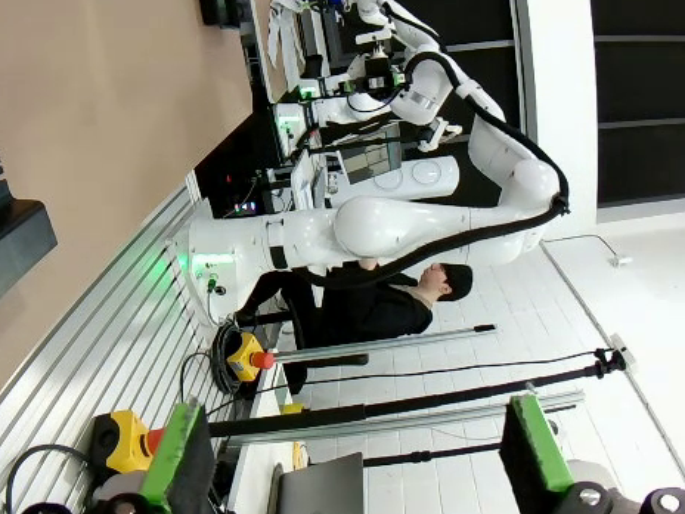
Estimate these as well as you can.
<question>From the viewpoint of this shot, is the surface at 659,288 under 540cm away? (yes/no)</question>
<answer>yes</answer>
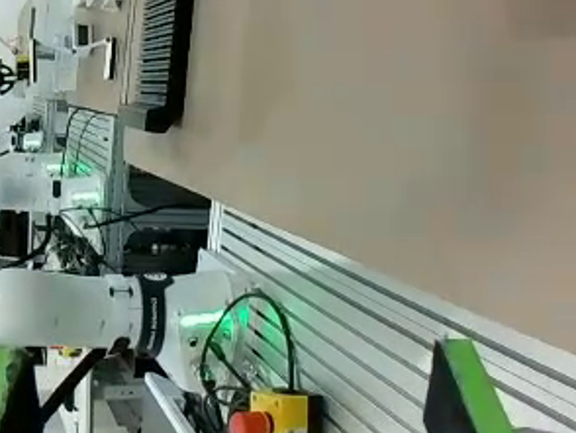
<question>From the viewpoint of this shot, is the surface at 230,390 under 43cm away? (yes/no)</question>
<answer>no</answer>
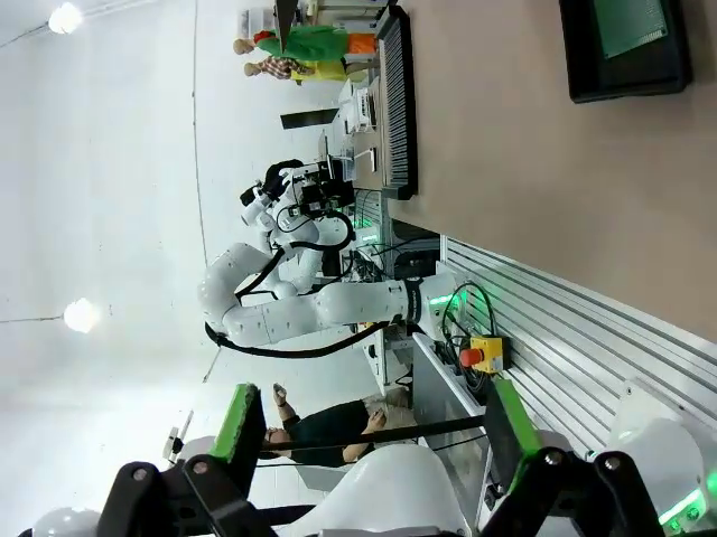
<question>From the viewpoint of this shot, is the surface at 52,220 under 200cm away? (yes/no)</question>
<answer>no</answer>
